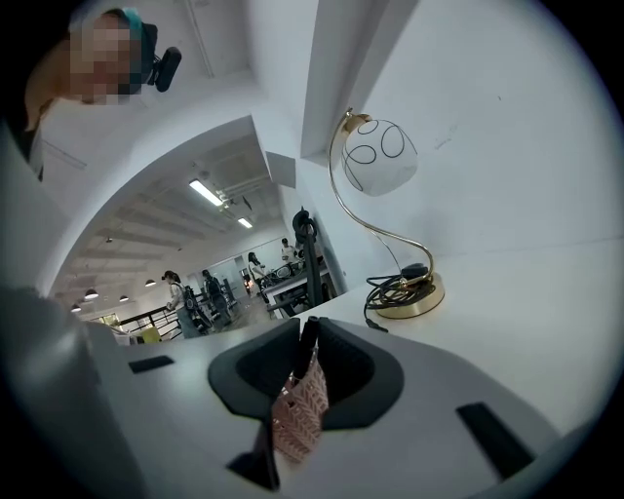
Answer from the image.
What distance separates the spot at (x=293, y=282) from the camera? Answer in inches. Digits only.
58

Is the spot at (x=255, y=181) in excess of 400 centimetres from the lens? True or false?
false

